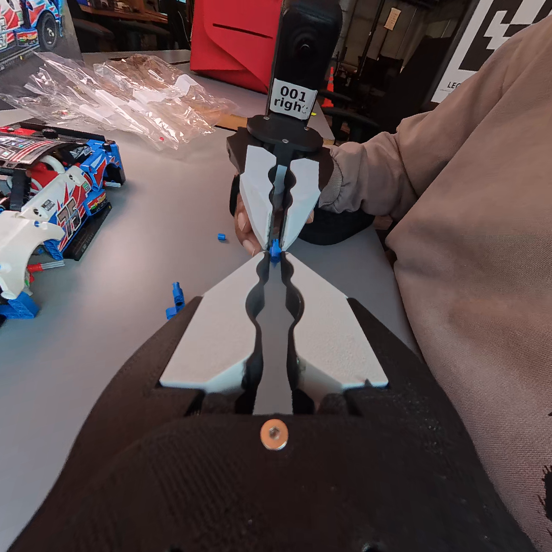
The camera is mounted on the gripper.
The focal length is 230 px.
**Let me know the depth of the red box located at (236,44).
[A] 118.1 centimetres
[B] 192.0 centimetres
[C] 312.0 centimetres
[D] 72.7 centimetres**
D

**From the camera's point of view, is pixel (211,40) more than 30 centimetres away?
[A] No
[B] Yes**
B

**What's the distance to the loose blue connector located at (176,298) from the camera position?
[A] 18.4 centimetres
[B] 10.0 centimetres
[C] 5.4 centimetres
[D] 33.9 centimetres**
A

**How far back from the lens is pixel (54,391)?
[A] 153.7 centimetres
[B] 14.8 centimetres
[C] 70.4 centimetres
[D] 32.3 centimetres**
B

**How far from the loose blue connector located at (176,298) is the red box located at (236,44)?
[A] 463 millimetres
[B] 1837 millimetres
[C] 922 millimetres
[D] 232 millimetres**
C

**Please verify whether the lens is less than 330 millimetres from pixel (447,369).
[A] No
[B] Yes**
B

